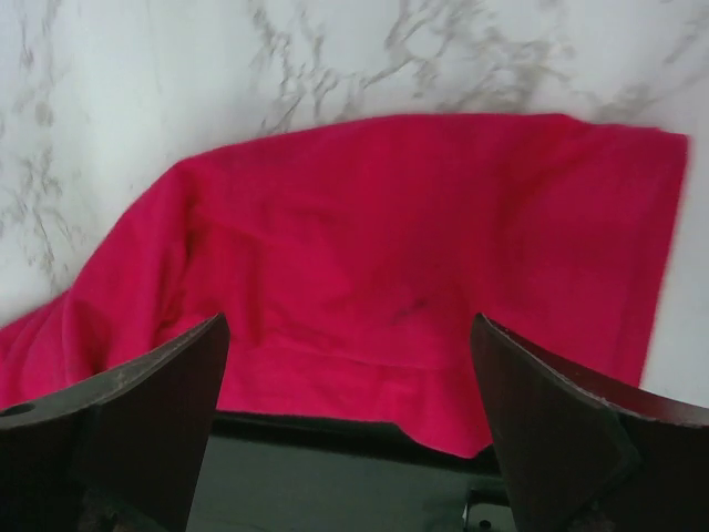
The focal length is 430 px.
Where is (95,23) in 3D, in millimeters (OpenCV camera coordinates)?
(-138, -130, 230)

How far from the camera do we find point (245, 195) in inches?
8.49

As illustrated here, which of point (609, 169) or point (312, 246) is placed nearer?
point (609, 169)

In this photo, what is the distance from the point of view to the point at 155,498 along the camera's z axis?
9.5cm

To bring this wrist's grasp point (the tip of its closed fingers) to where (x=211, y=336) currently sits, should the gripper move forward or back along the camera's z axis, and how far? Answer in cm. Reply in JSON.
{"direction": "back", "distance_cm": 1.8}

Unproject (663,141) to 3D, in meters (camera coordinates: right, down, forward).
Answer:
(0.129, -0.052, 0.178)

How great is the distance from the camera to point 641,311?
0.196 metres

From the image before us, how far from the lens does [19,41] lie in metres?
0.243

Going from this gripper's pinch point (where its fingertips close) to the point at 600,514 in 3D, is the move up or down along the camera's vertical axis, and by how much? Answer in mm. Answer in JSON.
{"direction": "down", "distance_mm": 21}

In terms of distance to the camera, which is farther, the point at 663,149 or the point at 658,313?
the point at 658,313

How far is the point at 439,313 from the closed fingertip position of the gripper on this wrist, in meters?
0.071

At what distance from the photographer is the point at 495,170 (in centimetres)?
19.1

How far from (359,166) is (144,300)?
137mm

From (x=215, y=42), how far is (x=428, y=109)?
113 mm

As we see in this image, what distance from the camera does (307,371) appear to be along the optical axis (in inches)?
9.71

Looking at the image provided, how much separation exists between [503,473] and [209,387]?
0.288 ft

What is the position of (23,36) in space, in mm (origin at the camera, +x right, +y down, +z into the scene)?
(-185, -130, 241)

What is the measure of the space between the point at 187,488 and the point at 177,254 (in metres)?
0.140

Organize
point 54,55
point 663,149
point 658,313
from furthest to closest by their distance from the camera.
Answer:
point 54,55, point 658,313, point 663,149

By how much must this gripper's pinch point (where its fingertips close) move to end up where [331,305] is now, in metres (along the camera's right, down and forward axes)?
(-0.009, -0.001, 0.080)

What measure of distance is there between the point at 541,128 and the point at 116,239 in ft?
0.707

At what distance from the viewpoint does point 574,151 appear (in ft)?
0.609

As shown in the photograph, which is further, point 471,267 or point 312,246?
point 312,246

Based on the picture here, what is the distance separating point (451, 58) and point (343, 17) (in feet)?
0.177

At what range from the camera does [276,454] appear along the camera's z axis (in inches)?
10.78

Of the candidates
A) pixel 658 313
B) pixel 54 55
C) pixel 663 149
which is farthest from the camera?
pixel 54 55

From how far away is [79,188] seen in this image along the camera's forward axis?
10.17 inches
